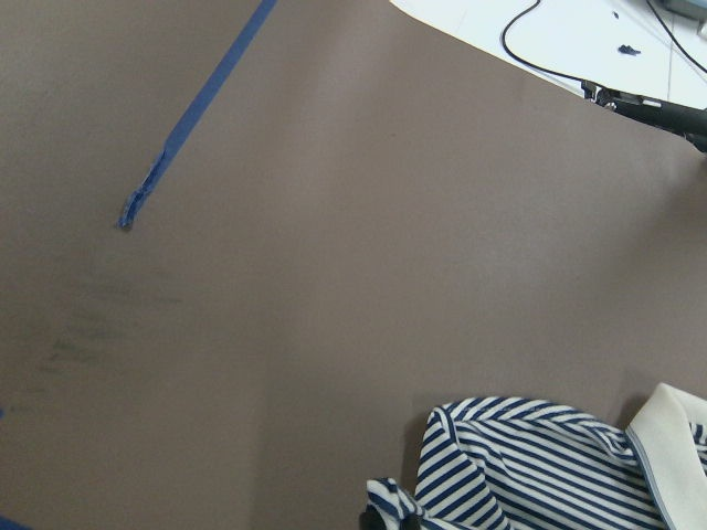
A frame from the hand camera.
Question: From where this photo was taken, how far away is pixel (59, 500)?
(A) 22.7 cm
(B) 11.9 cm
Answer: (A) 22.7 cm

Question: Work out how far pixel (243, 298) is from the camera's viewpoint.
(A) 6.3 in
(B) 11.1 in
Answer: (B) 11.1 in

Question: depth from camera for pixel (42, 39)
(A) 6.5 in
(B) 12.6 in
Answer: (B) 12.6 in

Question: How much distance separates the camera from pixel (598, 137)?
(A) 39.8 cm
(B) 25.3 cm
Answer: (A) 39.8 cm

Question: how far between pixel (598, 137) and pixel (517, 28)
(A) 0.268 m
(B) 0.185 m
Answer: (A) 0.268 m

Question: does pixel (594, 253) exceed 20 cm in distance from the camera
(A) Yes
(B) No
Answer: (A) Yes

